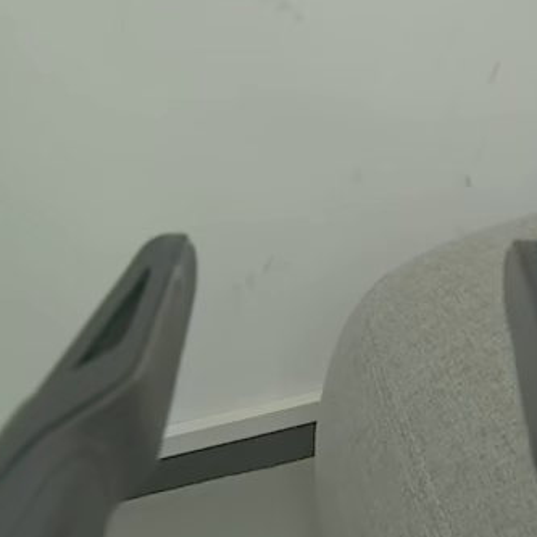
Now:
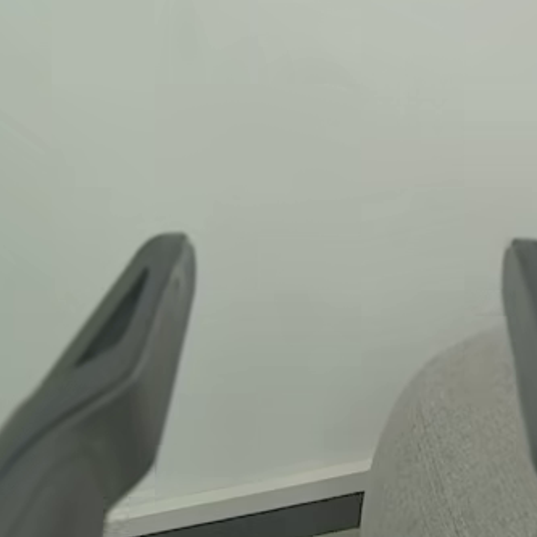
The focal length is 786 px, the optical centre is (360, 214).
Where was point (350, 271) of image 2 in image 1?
[299, 200]
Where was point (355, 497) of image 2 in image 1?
[308, 427]
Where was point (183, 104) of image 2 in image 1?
[118, 28]
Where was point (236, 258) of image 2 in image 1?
[181, 190]
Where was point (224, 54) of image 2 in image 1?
out of view
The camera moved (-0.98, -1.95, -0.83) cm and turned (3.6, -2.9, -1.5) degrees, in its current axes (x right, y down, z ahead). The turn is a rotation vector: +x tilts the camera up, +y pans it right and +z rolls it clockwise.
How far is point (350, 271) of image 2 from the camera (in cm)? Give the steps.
Match in image 1: (299, 200)
Lens distortion: small
With the camera's turn undone = (299, 200) rotated by (-3.6, 2.9, 1.5) degrees = (339, 248)
Disparity in y = 248 - 271 = -23 px
Pixels from centre = 248 - 214 = 34 px
Depth = (focal length × move down - pixels from centre × move ahead) / disparity = (786 × (-1.95) - 34 × (-0.83)) / (-23) = (-1532.7 - (-28.22)) / (-23) = -1504.48 / (-23) = 65.4 cm
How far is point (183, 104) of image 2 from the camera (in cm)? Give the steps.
Match in image 1: (118, 28)
Lens distortion: small
With the camera's turn undone = (118, 28) rotated by (-3.6, 2.9, 1.5) degrees = (168, 76)
Disparity in y = 76 - 104 = -28 px
Pixels from centre = 76 - 214 = -138 px
Depth = (focal length × move down - pixels from centre × move ahead) / disparity = (786 × (-1.95) - (-138) × (-0.83)) / (-28) = (-1532.7 - 114.54) / (-28) = -1647.24 / (-28) = 58.8 cm
